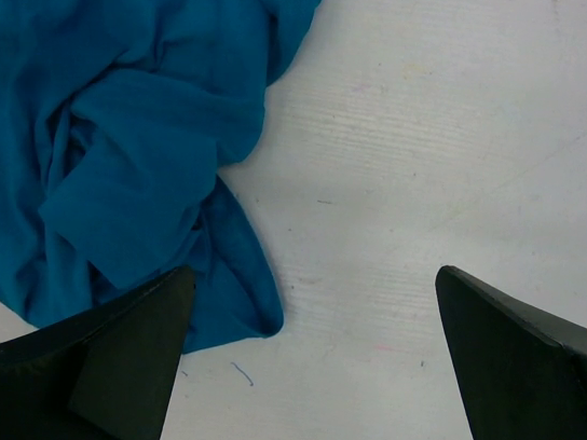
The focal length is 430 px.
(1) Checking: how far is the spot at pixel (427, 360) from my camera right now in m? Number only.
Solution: 0.312
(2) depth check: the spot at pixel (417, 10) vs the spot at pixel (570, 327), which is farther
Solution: spot at pixel (417, 10)
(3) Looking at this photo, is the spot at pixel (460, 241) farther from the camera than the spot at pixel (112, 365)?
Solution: Yes.
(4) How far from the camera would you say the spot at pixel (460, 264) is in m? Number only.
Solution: 0.300
